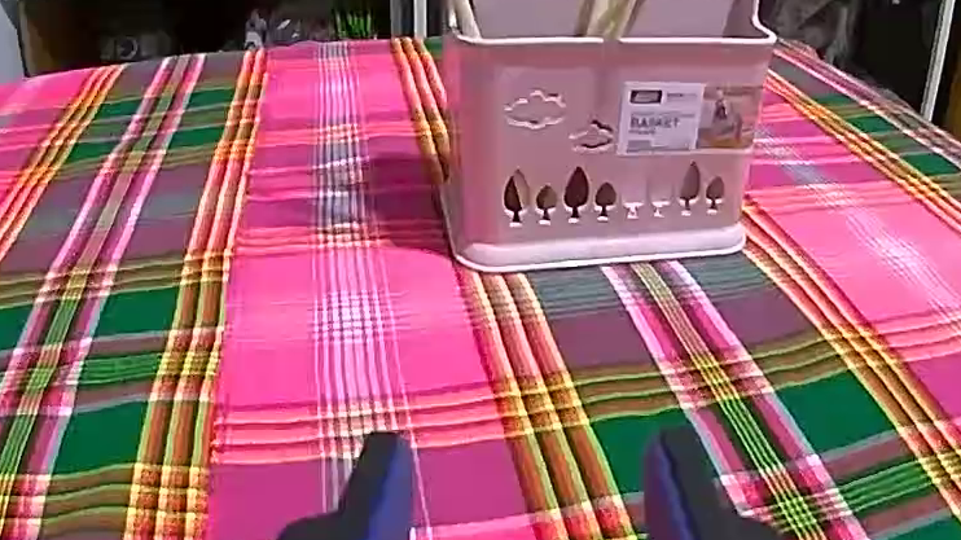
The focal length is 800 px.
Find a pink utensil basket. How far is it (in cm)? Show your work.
Position in the image: (596, 149)
Edges: (448, 103), (759, 106)
Apparent size = √((759 − 448)² + (106 − 103)²) = 311 px
True size ≈ 14.3 cm
Distance from the camera = focal length × true size ÷ apparent size = 800 × 14.3 ÷ 311 = 36.8 cm
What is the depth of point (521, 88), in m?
0.330
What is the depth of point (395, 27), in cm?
129.9
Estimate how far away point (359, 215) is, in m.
0.415
